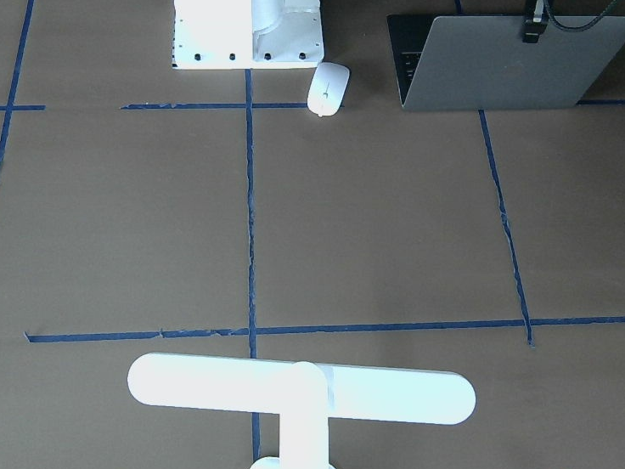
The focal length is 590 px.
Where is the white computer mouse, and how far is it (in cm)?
(328, 86), 99.2 cm
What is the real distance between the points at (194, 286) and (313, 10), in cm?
56.7
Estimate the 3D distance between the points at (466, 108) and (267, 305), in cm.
49.0
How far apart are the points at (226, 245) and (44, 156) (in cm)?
33.1
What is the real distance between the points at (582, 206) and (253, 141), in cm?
54.5
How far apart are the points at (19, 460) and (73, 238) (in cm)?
31.7
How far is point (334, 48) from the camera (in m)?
1.054
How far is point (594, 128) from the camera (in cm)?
101.3
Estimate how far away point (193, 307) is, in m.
0.845
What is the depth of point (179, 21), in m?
1.056
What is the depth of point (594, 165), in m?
0.977
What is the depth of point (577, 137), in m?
1.009
